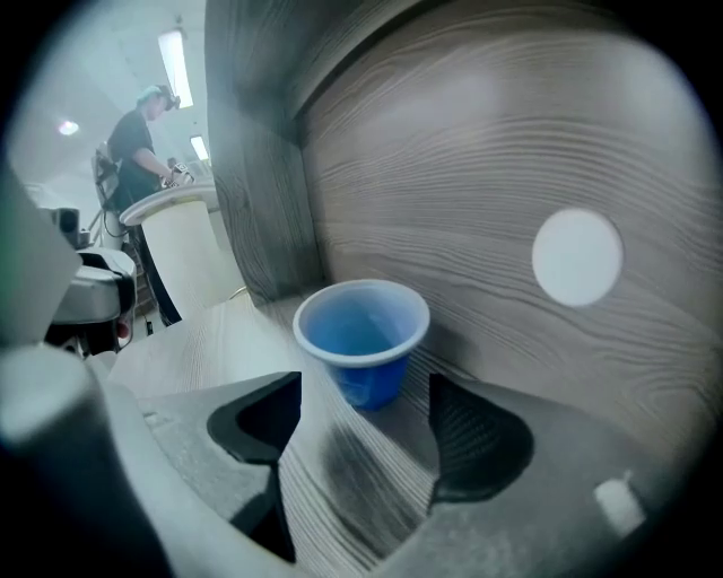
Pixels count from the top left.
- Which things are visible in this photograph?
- The photograph shows a blue cup with a pale rim, black-tipped gripper jaws, a wood-grain surface and panel with a round white spot, ceiling lights, and a person standing in the background.
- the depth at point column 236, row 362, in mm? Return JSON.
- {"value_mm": 160}
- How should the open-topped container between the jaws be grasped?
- It should be gripped gently around its sides and kept upright, so that it is neither crushed nor tipped over.
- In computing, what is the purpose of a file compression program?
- To reduce the size of files.
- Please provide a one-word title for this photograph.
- Gripper
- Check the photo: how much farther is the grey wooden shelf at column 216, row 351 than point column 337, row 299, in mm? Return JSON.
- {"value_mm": 56}
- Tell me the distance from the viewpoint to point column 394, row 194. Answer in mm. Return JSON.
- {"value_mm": 123}
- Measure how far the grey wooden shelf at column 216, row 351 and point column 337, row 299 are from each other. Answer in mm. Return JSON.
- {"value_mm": 196}
